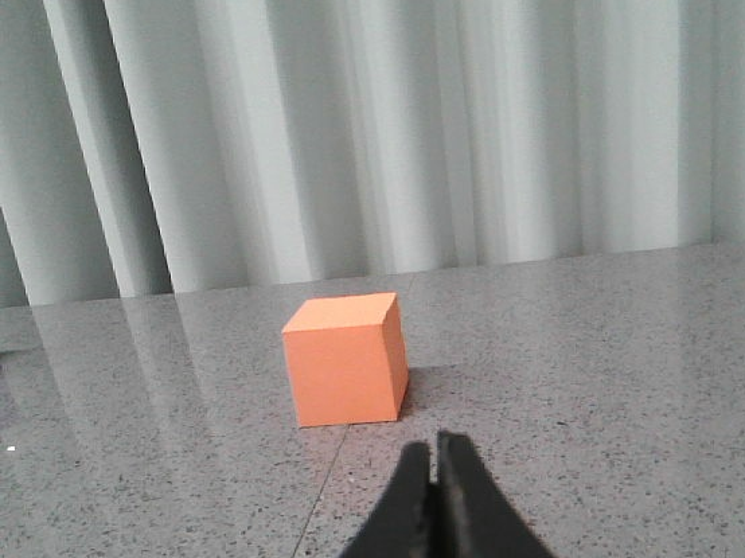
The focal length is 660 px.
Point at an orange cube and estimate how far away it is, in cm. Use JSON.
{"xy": [343, 361], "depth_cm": 38.5}
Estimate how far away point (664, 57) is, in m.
0.63
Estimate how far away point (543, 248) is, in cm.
70.4
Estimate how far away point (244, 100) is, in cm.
69.1
